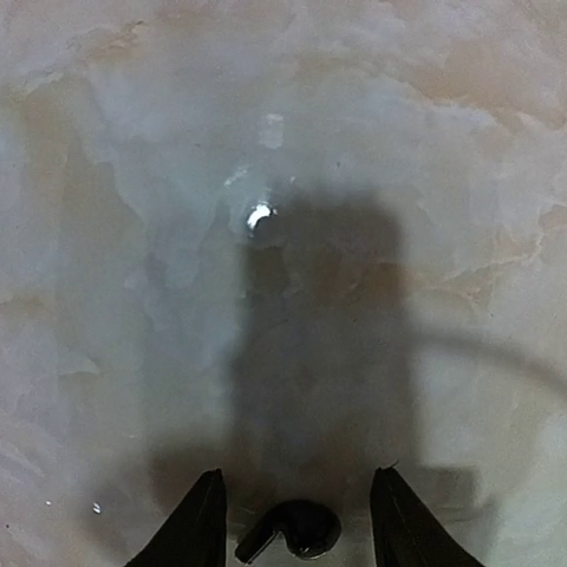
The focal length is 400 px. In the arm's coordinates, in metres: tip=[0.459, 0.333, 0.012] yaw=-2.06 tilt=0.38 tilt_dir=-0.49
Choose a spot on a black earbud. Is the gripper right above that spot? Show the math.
Black earbud: pixel (308, 526)
Spot straight below the gripper: (298, 486)
Error right in the picture ≈ 0.003 m
Error up in the picture ≈ -0.011 m
Picture right, in the arm's axes = (cos(yaw), sin(yaw)) = (cos(-2.06), sin(-2.06)) = (-0.470, -0.883)
Picture up, in the arm's axes = (-sin(yaw), cos(yaw)) = (0.883, -0.470)
Move = error right × picture right + error up × picture up = 0.003 × (-0.470, -0.883) + (-0.011) × (0.883, -0.470) = (-0.011, 0.003) m
Goal = tip + move = (0.459, 0.333) + (-0.011, 0.003) = (0.448, 0.336) m
Length of the move = √((-0.011)² + 0.003²) = 0.011 m
Lined up (within 0.02 m)? 0.011 < 0.02, so yes
